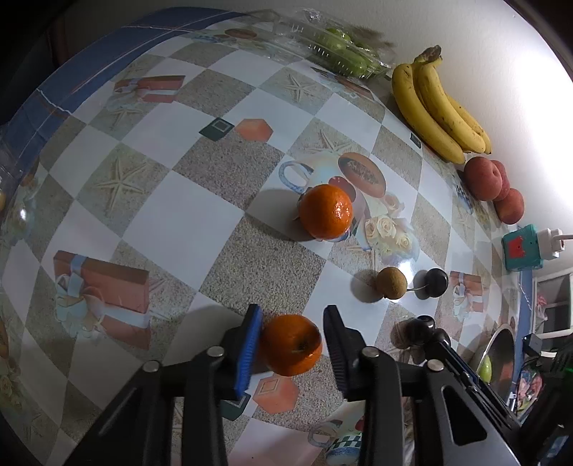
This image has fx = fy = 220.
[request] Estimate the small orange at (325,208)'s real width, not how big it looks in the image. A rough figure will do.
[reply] 0.04 meters
